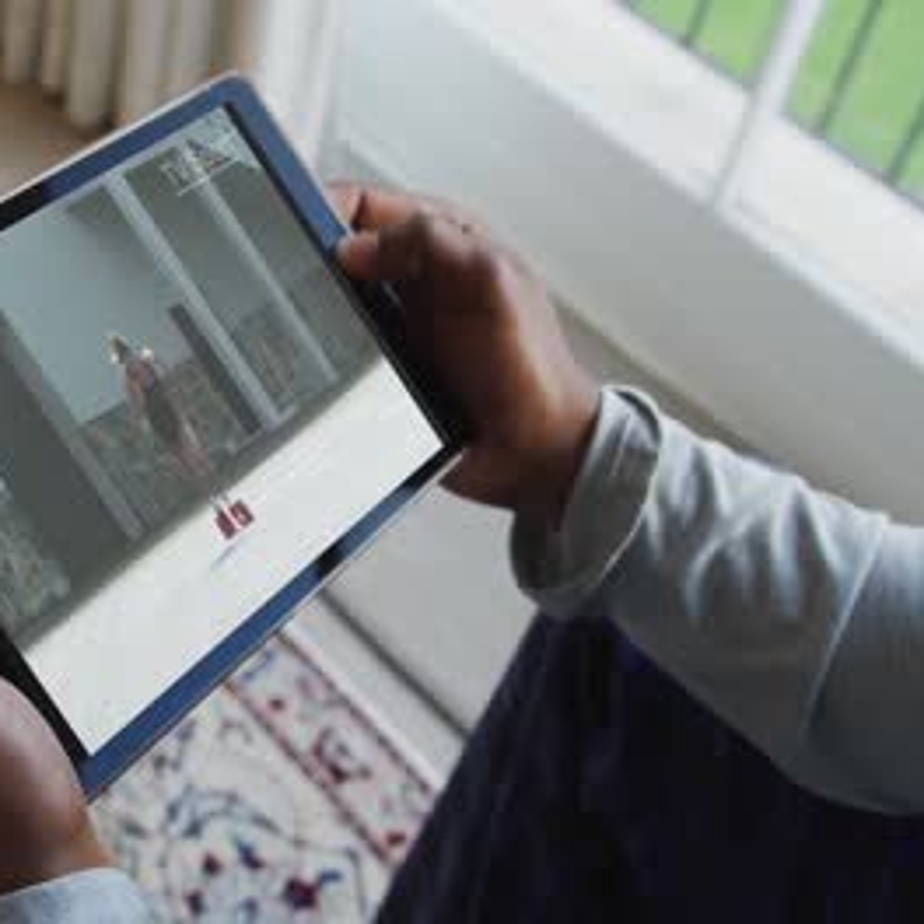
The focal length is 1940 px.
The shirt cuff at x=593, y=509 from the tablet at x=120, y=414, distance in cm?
approximately 19.0 centimeters
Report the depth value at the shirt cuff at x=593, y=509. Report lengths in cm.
approximately 76.1 centimeters
